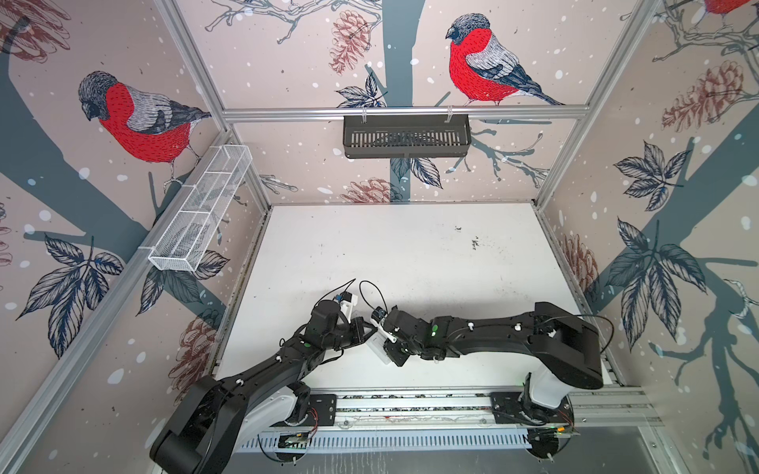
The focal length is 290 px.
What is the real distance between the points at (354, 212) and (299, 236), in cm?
24.8
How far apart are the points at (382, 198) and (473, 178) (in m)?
0.401
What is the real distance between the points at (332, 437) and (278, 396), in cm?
22.1
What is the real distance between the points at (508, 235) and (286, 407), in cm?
92.7
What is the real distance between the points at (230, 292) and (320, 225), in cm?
40.9
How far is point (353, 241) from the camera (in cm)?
112.9
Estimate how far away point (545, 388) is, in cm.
57.2
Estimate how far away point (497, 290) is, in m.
0.975
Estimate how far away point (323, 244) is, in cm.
111.4
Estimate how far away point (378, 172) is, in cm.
117.6
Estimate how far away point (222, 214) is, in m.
0.799
